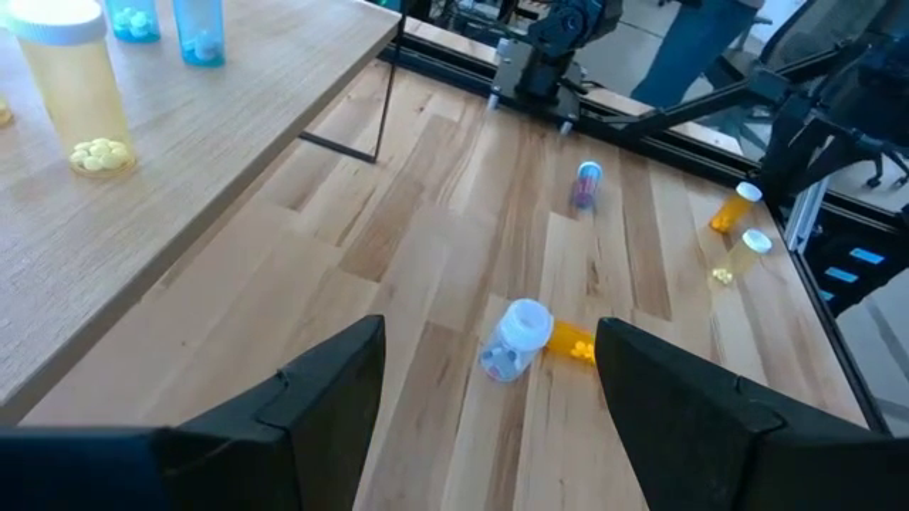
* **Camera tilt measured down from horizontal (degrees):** 44
